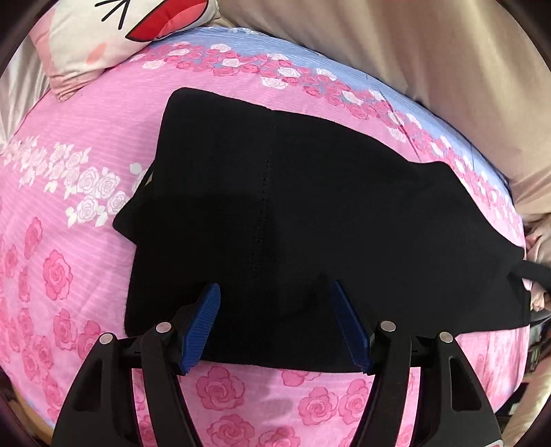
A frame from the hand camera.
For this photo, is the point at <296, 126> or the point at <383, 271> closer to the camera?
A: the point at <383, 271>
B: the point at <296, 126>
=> A
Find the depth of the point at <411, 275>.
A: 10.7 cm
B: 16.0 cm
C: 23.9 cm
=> B
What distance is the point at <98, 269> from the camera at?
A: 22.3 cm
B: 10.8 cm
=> B
